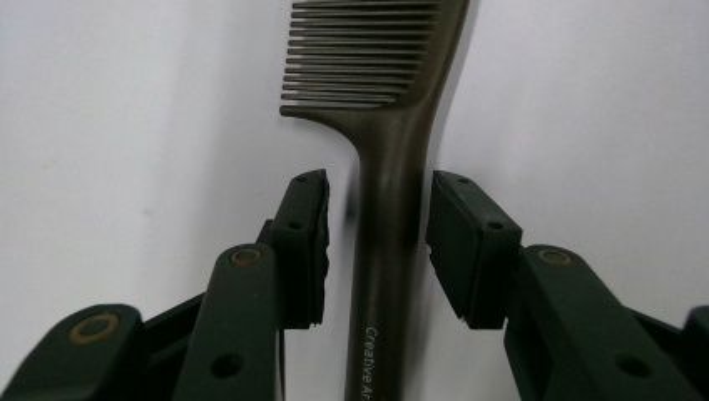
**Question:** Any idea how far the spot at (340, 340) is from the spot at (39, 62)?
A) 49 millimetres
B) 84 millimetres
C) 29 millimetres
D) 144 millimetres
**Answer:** D

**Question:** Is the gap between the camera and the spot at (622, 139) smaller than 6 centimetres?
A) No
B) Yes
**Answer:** A

